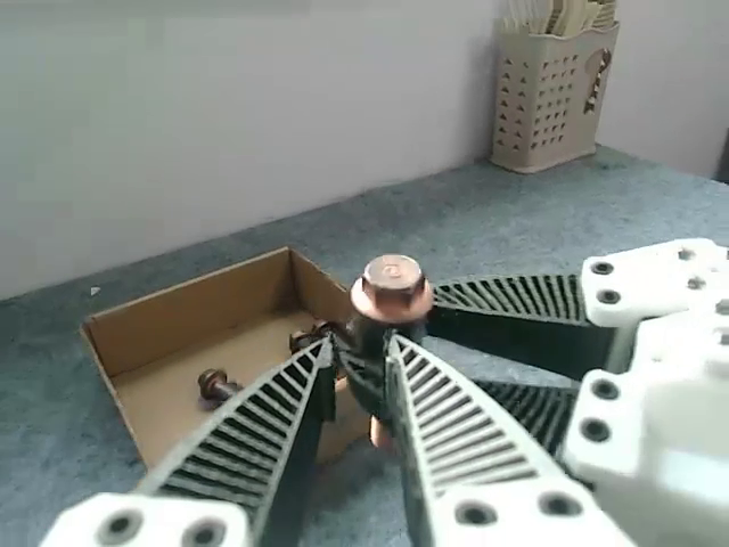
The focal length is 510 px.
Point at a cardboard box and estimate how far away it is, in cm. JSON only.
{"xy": [229, 319], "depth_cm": 38.6}
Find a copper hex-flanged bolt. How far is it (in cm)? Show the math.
Position in the image: (393, 293)
Endpoints: (351, 289), (432, 289)
Size in pixels = 432 - 351 = 81 px
Actual size ≈ 2.1 cm
Depth = focal length × actual size / size in pixels = 510 × 2.1 / 81 = 13.2 cm
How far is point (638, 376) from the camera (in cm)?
10.2
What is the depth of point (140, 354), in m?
0.351
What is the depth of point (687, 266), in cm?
11.8
